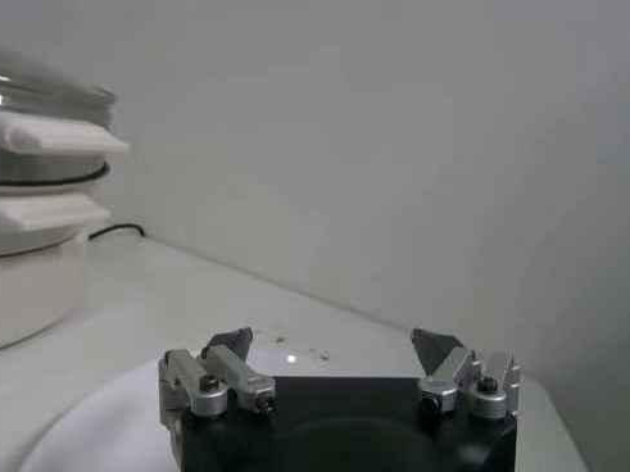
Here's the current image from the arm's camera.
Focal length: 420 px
- Assess if the point at <451, 205> is at a larger distance from the camera than the point at <148, 446>.
- yes
- Which is nearer to us in this shot, the point at <121, 355> or the point at <353, 81>?
- the point at <121, 355>
- What's the camera depth reading for the point at <291, 368>?
- 42.3 centimetres
